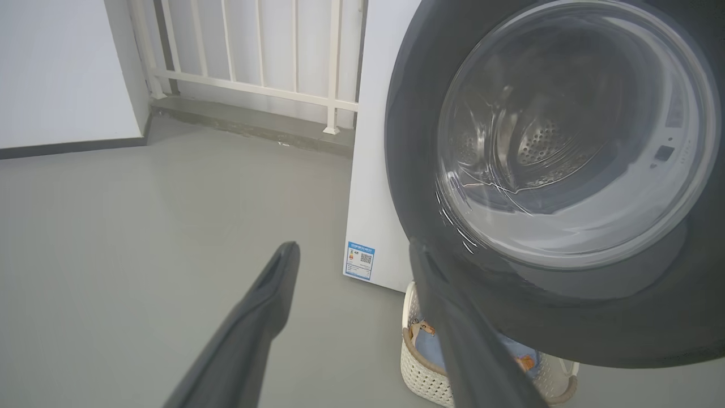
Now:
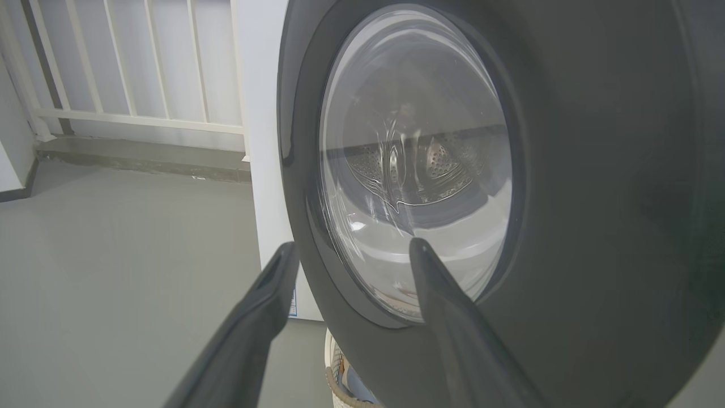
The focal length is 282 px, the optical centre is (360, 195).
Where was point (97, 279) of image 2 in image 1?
[202, 221]
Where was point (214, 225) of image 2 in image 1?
[297, 188]
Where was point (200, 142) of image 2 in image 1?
[286, 111]
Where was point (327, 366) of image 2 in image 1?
[404, 327]
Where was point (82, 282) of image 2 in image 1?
[190, 221]
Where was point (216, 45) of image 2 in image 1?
[313, 17]
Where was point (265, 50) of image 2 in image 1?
[391, 21]
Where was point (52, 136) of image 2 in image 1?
[163, 94]
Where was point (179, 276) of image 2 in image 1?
[268, 228]
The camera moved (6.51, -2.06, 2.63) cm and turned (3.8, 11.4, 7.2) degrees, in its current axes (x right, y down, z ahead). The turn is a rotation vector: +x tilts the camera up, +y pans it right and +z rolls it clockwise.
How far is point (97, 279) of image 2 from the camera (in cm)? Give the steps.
Same point in image 1: (202, 221)
Lens distortion: too large to triangulate
Estimated depth: about 73.1 cm
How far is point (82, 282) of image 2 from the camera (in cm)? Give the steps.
Same point in image 1: (190, 221)
Lens distortion: too large to triangulate
Estimated depth: about 71.7 cm
